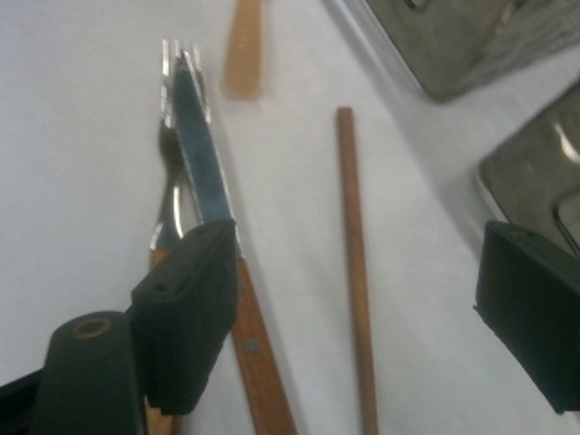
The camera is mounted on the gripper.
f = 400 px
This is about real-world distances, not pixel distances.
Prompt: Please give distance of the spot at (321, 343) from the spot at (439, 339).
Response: Close to 54 millimetres.

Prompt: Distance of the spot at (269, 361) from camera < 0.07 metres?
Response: No.

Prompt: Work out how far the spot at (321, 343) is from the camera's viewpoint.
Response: Its depth is about 175 millimetres.

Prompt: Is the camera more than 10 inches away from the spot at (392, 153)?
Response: No.

